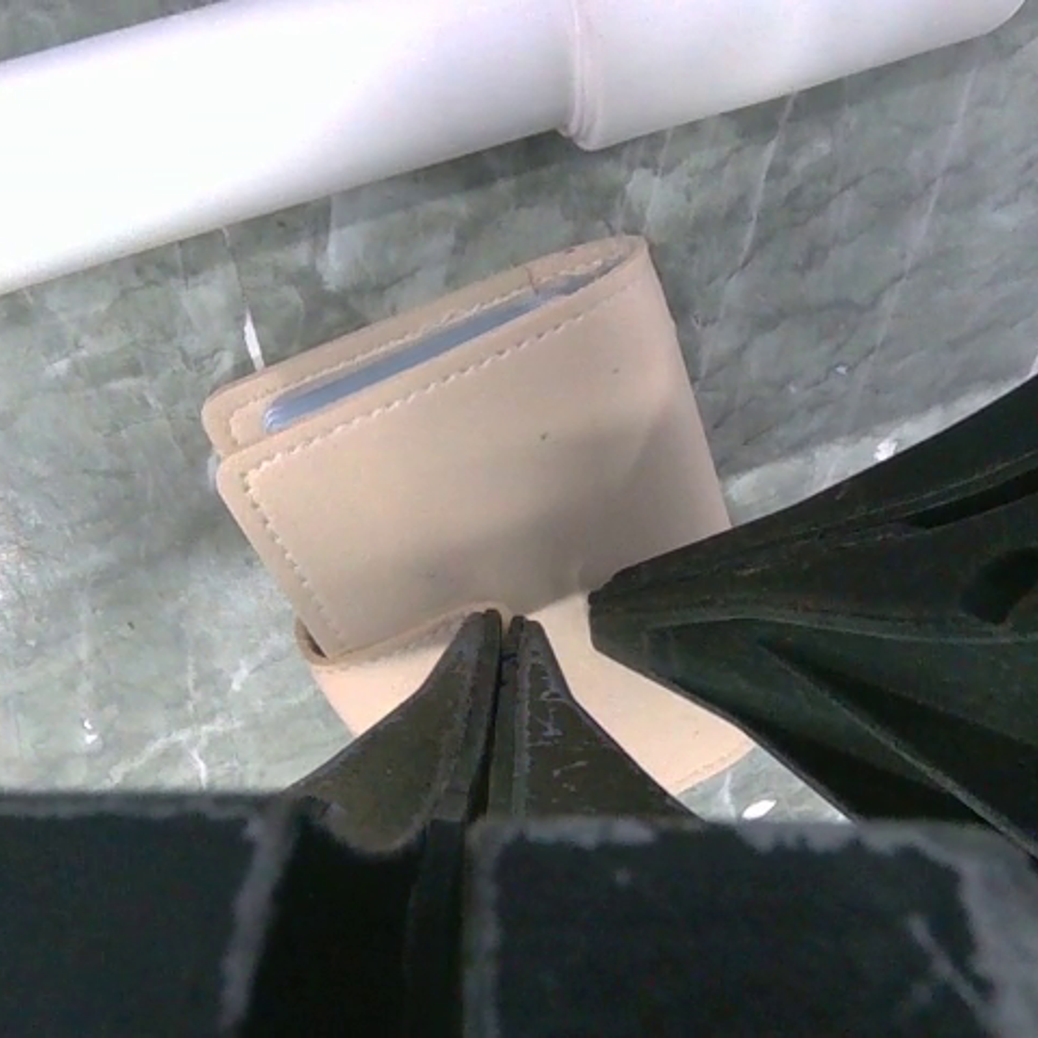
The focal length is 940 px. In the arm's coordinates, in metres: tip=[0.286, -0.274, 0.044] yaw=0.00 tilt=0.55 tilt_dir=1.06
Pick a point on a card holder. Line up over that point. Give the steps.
Card holder: at (472, 476)
Spot straight below the gripper: (468, 549)
Offset right in the image ~ -0.004 m
Offset up in the image ~ 0.024 m
Image right, in the arm's axes = (cos(yaw), sin(yaw)) = (cos(0.00), sin(0.00)) = (1.000, 0.000)
Image up, in the arm's axes = (-sin(yaw), cos(yaw)) = (0.000, 1.000)
Move = offset right * image right + offset up * image up = -0.004 * (1.000, 0.000) + 0.024 * (0.000, 1.000) = (-0.004, 0.024) m
Target = tip + move = (0.286, -0.274) + (-0.004, 0.024) = (0.282, -0.250) m
Length of the move = sqrt((-0.004)**2 + 0.024**2) = 0.024 m
Lined up before moving (within 0.02 m)? 0.024 >= 0.02, so no
